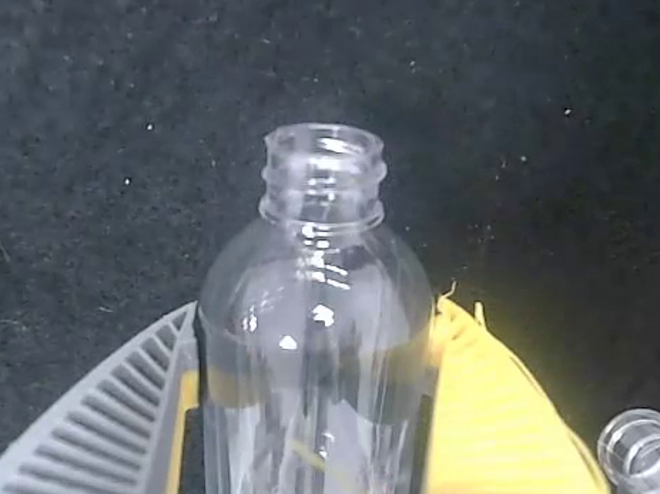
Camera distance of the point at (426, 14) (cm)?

12.6cm

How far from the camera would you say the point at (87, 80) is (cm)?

12.4cm

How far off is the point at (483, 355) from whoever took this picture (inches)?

4.4in

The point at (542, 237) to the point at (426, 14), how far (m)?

0.055m

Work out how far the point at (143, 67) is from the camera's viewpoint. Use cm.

12.4cm

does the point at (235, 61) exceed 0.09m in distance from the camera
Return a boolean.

true

